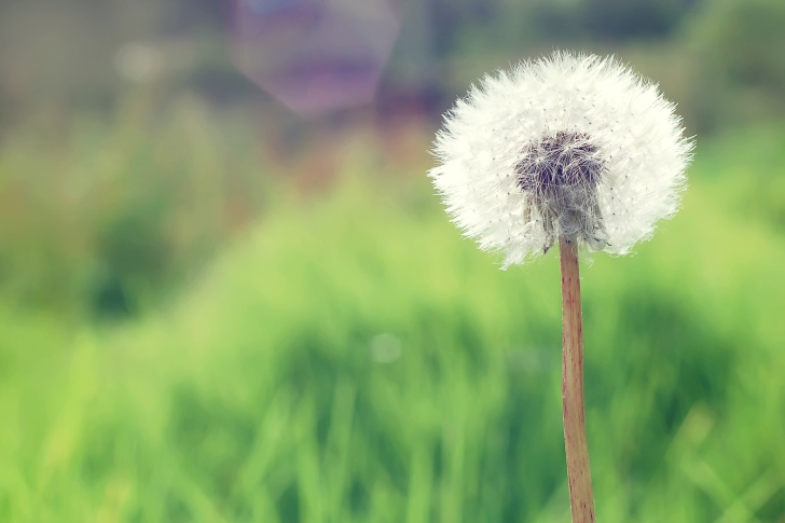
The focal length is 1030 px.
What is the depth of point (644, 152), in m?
0.176
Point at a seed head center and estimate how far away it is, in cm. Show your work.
Position in the image: (564, 186)
Endpoints: (551, 135), (577, 239)
Size in pixels = sqrt((577 - 551)^2 + (239 - 135)^2) = 107 px
True size ≈ 1.8 cm
Distance from the camera = focal length * true size / size in pixels = 1030 * 1.8 / 107 = 17.3 cm
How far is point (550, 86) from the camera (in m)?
0.179
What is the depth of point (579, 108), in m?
0.178
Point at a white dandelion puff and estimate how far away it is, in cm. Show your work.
Position in the image: (561, 157)
Endpoints: (429, 173), (690, 145)
Size in pixels = sqrt((690 - 429)^2 + (173 - 145)^2) = 262 px
True size ≈ 4.5 cm
Distance from the camera = focal length * true size / size in pixels = 1030 * 4.5 / 262 = 17.7 cm
